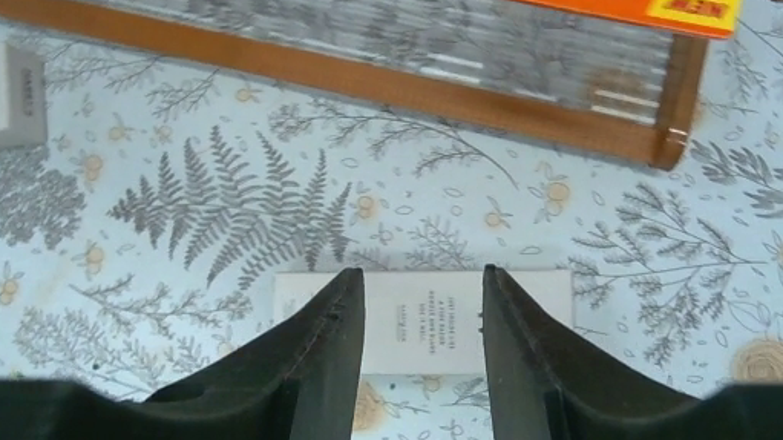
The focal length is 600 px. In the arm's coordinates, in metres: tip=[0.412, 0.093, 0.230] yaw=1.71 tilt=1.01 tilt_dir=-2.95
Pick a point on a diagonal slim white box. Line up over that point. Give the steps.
Diagonal slim white box: pixel (422, 313)
Going straight down, the gripper lands at: (454, 284)
Gap right in the image ≈ -0.018 m
Gap up in the image ≈ -0.016 m
Image right, in the arm's axes = (cos(yaw), sin(yaw)) = (cos(1.71), sin(1.71)) = (-0.139, 0.990)
Image up, in the arm's axes = (-sin(yaw), cos(yaw)) = (-0.990, -0.139)
Move = gap right * image right + gap up * image up = -0.018 * (-0.139, 0.990) + (-0.016) * (-0.990, -0.139) = (0.018, -0.016) m
Target = tip + move = (0.412, 0.093) + (0.018, -0.016) = (0.430, 0.077) m
Length of the move = sqrt(0.018^2 + (-0.016)^2) = 0.024 m
Already lined up (within 0.02 m)? 0.024 >= 0.02, so no
